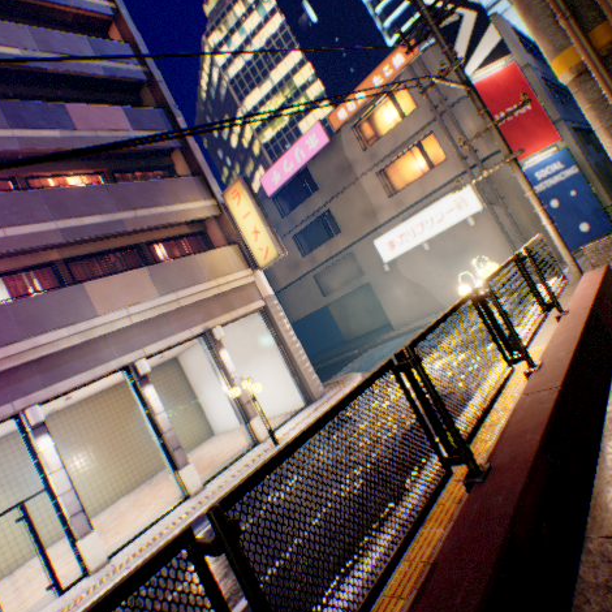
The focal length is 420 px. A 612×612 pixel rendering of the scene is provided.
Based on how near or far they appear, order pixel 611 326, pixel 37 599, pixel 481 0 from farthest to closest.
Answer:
pixel 481 0, pixel 37 599, pixel 611 326

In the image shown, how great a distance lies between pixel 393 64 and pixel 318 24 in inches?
1546

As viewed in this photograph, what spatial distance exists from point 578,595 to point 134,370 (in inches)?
452

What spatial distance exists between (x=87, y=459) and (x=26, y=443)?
234 cm

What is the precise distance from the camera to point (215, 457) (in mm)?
15826

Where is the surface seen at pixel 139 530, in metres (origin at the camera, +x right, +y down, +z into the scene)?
(-4.53, 6.08, 11.57)

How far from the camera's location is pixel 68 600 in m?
9.16

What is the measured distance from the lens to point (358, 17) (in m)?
48.1

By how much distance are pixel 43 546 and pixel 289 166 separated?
22.3 m

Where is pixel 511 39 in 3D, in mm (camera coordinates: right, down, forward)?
(9723, -12683, 19365)

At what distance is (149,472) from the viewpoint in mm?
18592

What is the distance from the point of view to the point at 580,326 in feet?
20.3

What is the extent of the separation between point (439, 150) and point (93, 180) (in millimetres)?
16139

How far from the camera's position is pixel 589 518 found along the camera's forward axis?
382cm

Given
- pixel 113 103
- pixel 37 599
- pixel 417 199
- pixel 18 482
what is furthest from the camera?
pixel 417 199

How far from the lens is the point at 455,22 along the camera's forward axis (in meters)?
19.3

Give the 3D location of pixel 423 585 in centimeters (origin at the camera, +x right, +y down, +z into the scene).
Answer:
(79, 186, 290)

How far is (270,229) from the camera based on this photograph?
15.2 metres

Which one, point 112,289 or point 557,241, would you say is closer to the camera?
point 557,241

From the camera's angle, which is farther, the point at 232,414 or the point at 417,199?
the point at 417,199

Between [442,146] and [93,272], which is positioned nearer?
[93,272]

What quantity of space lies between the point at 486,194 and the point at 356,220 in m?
7.38

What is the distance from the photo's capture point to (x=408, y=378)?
406cm
